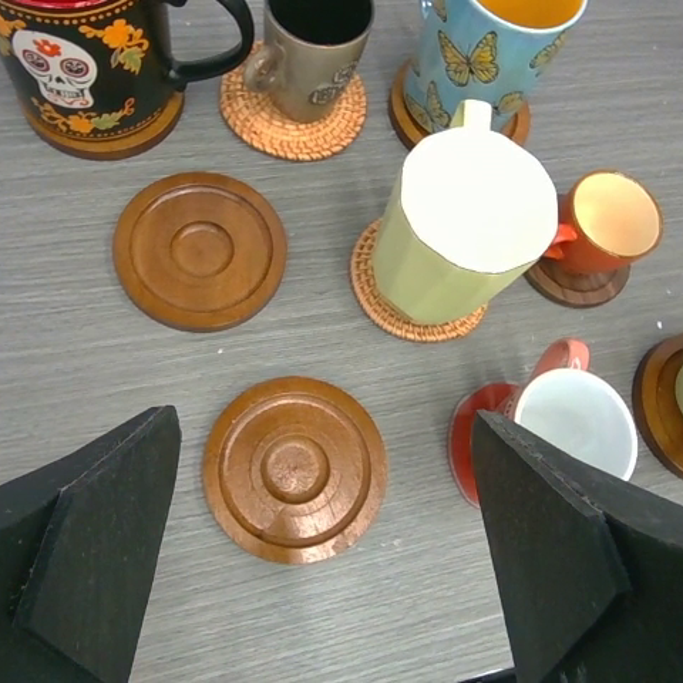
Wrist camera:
Prompt: In the camera's view, shifting the gripper which way, left or right, would widen the sideways gap to the brown mug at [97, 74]?
Response: right

Prompt: Suppose the image is cut down the middle and the two halves trade places. Would the brown mug then sit in the right-hand half?
Response: yes

